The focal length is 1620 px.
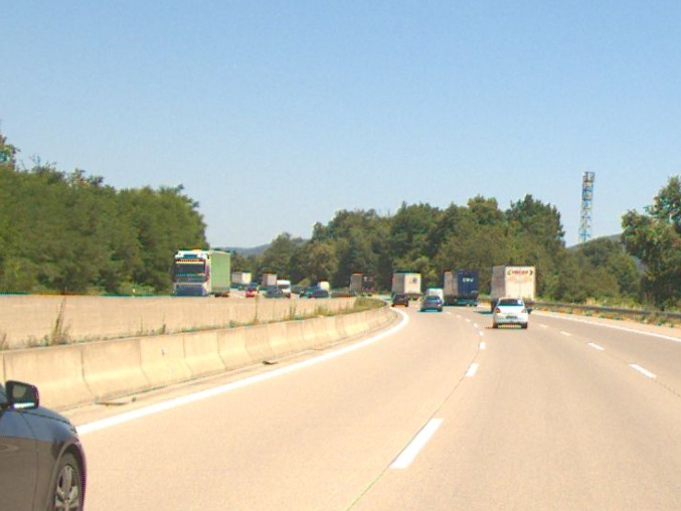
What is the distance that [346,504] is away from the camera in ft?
40.4

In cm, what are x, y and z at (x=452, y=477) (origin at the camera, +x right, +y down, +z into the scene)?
(96, 184, 1414)

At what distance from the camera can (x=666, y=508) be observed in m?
11.8

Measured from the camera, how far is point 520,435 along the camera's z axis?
18.6m

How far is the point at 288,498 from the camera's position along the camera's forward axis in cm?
1276

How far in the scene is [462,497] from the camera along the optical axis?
12.6 meters

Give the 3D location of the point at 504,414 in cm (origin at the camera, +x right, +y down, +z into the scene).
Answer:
(218, 203, 2167)

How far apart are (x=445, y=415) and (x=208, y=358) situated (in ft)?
41.4

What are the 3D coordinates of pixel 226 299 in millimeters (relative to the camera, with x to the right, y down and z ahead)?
(-3314, 1259, 49408)

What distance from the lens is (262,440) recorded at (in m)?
18.3

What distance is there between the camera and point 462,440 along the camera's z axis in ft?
58.7

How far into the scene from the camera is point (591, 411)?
875 inches

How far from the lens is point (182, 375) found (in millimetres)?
30286
